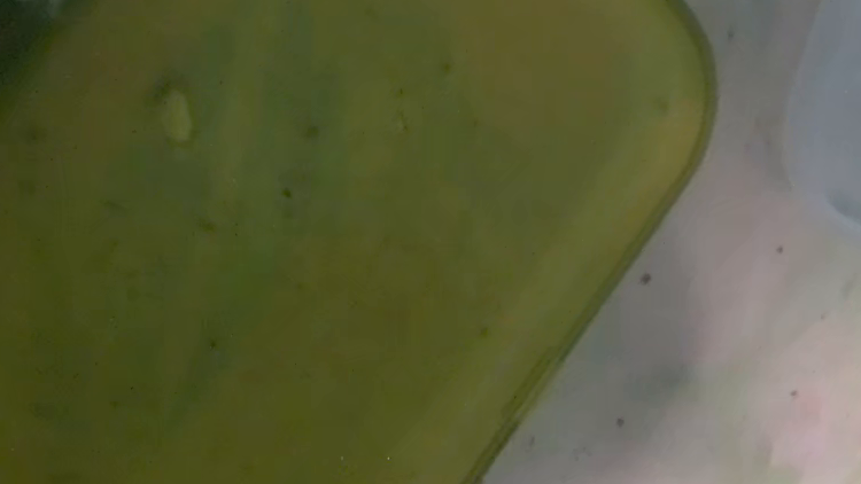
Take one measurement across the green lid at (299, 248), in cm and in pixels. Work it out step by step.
Actual span ≈ 7.7 cm
Edge pixels: (45, 40), (514, 423)
Apparent span = √((514 − 45)² + (423 − 40)²) = 606 px
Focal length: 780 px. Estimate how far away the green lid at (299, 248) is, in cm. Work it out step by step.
Depth = focal length × actual span ÷ apparent span = 780 × 7.7 ÷ 606 = 9.9 cm
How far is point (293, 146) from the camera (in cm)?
9.2
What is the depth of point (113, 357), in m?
0.087
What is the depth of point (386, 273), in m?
0.102
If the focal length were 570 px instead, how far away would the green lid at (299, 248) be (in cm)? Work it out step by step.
Depth = focal length × actual span ÷ apparent span = 570 × 7.7 ÷ 606 = 7.2 cm
